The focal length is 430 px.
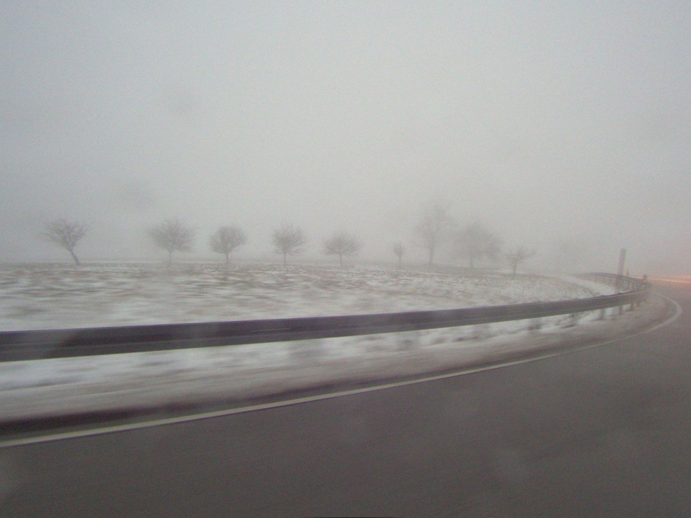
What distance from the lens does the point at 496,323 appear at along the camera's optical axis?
1313cm

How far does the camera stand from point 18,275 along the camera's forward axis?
1925 centimetres

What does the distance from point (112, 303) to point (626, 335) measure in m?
13.0

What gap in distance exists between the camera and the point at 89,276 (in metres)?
20.6

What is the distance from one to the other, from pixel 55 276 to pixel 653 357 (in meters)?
22.7

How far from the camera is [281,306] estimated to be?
1312 cm

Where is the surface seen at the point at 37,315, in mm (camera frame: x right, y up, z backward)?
(-6764, -1203, -9521)

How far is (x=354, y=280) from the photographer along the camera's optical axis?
86.3ft

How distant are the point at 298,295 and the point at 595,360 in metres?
11.2

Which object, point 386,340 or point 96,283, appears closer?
point 386,340

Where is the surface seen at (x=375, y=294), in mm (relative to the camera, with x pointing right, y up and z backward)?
(1300, -1478, -18177)

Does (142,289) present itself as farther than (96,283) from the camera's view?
No

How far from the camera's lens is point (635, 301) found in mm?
16542

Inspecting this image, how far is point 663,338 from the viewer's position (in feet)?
30.5

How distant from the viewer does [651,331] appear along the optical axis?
10.3 m

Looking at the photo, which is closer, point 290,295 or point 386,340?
point 386,340

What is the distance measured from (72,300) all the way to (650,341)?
14.3 m

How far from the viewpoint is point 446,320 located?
7.43 metres

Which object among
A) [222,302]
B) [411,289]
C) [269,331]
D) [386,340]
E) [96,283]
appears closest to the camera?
[269,331]

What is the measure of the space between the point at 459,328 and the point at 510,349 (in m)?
4.46

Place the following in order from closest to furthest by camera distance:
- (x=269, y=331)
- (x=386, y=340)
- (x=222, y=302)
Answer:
(x=269, y=331), (x=386, y=340), (x=222, y=302)

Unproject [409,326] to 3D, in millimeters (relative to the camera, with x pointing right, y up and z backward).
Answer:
(1054, -1055, -6933)

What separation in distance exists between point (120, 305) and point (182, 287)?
6.40m
